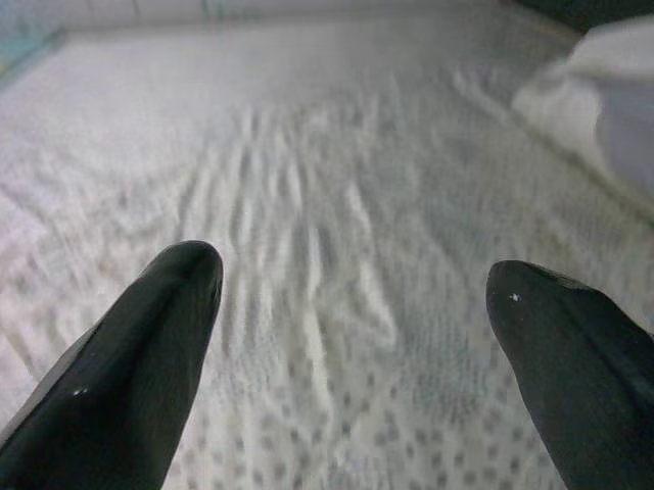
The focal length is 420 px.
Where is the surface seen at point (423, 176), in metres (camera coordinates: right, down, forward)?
(0.112, -0.086, 0.520)

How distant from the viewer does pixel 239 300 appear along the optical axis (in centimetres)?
37.9

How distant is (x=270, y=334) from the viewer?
349 mm

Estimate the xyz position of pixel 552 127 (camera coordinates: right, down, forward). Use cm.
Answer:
(28.6, -15.4, 54.5)

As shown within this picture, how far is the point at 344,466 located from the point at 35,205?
0.497 meters

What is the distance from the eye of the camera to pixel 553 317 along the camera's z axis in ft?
0.251

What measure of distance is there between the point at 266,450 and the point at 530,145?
509 mm

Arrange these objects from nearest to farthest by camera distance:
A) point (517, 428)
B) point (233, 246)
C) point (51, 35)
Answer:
point (517, 428) < point (233, 246) < point (51, 35)

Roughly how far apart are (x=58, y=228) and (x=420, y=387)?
1.438ft

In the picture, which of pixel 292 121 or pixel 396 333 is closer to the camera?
pixel 396 333

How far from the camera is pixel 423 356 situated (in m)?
0.326

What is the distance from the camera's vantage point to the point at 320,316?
0.360 metres

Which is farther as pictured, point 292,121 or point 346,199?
point 292,121

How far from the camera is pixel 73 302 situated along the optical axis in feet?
1.280

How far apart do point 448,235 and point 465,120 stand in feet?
0.914

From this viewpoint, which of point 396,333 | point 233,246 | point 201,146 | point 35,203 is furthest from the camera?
point 201,146

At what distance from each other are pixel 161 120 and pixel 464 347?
23.53 inches

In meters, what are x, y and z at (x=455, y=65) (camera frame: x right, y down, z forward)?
(0.236, -0.348, 0.808)

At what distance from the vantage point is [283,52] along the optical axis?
0.916 m

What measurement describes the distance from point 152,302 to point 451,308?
320 millimetres

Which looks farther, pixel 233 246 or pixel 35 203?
pixel 35 203

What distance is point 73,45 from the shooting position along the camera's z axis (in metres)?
1.070

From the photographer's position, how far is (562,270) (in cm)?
39.1
